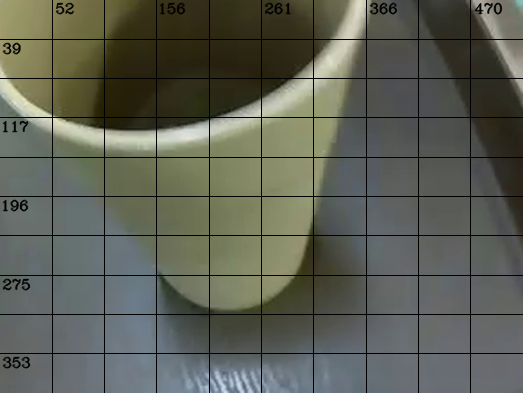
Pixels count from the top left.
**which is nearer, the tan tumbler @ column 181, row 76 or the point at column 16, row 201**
the tan tumbler @ column 181, row 76

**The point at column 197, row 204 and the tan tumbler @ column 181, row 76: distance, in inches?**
3.9 inches

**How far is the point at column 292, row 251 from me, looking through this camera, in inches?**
9.0 inches

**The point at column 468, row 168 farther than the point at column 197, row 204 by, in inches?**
5.5 inches

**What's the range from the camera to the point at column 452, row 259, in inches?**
10.7 inches

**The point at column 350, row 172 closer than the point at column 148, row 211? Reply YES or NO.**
NO

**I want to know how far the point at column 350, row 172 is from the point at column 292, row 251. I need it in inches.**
3.0 inches

